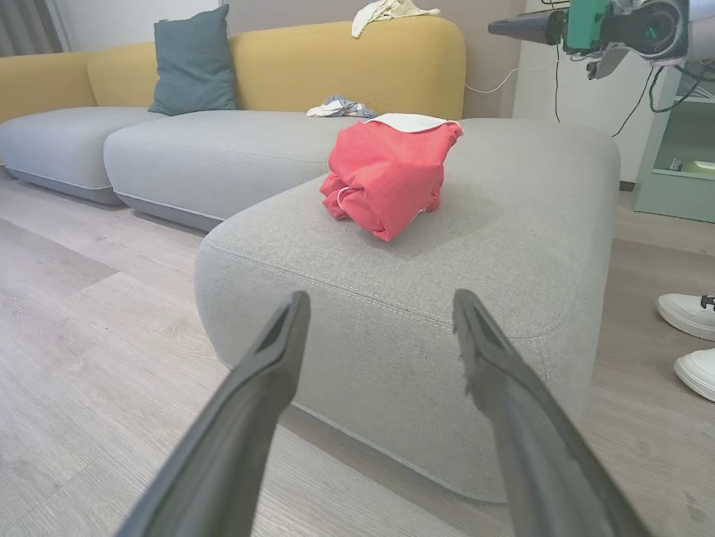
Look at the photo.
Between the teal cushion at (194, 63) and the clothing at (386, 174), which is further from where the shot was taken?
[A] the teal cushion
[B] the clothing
[A] the teal cushion
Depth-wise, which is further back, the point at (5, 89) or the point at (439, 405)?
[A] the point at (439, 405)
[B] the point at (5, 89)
[B] the point at (5, 89)
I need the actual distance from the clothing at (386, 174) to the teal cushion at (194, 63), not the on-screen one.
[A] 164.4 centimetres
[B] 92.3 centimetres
[A] 164.4 centimetres
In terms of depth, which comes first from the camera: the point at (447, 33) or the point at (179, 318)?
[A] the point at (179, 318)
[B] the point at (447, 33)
[A] the point at (179, 318)
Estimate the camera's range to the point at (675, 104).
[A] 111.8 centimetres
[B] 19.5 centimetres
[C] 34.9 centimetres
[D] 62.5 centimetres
[A] 111.8 centimetres
